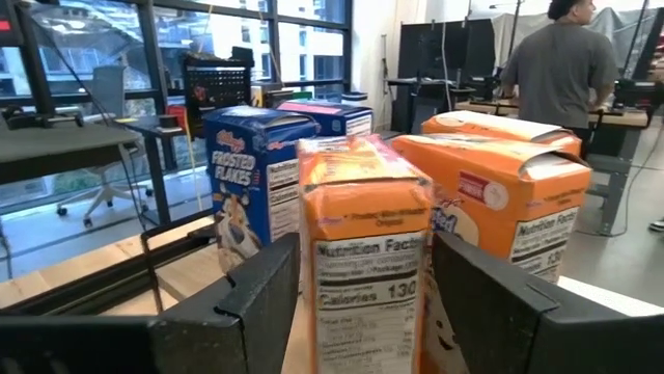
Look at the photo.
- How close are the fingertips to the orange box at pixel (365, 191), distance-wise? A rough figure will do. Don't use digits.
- Two centimetres.
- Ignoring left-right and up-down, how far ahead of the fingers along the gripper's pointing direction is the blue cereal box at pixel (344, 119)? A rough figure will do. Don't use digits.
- Fourteen centimetres.
